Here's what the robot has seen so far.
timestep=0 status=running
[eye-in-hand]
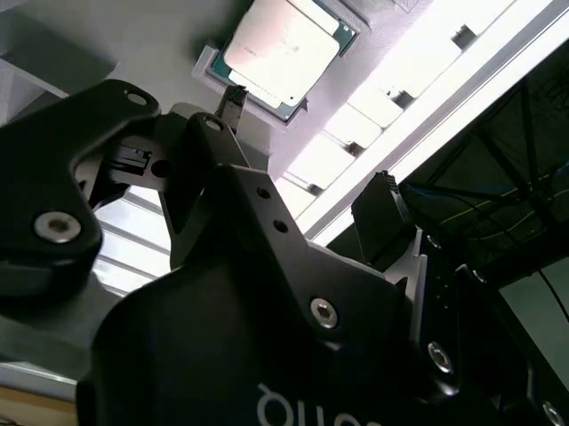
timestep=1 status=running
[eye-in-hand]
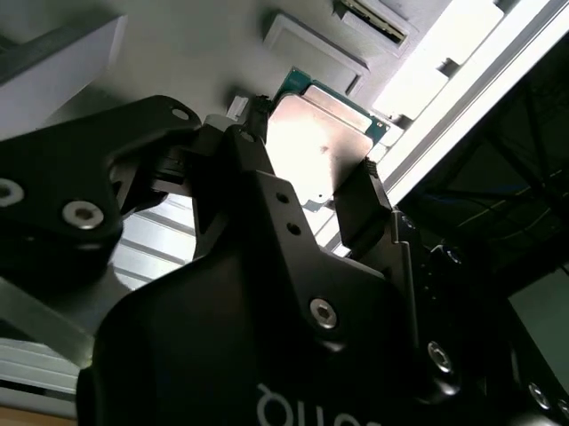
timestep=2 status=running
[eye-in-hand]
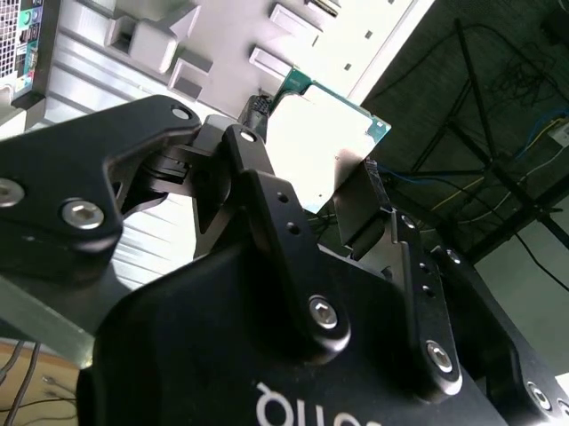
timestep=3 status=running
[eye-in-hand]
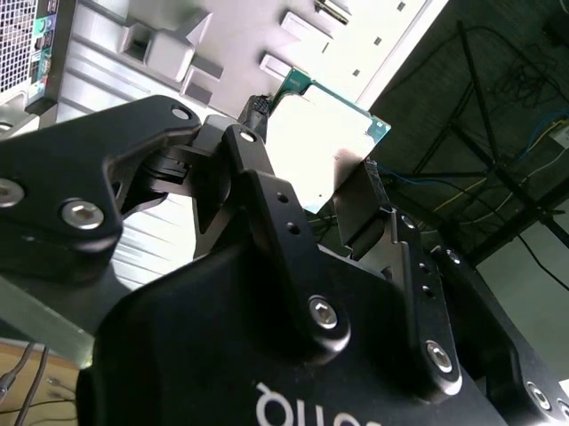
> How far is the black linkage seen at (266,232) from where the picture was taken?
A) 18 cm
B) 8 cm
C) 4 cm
B
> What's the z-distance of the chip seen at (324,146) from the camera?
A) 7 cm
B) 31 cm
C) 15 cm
C
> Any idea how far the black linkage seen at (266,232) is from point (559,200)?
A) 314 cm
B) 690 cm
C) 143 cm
C
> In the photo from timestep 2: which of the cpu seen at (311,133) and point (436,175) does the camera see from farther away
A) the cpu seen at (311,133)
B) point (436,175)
B
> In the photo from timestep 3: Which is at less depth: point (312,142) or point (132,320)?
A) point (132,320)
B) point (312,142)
A
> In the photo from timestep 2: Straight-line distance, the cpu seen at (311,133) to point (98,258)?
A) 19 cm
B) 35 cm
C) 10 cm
C
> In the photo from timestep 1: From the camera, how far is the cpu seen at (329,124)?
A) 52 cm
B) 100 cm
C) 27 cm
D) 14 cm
D
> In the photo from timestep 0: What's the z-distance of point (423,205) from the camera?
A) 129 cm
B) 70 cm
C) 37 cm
A
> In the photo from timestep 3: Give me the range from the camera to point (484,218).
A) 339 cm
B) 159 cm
B
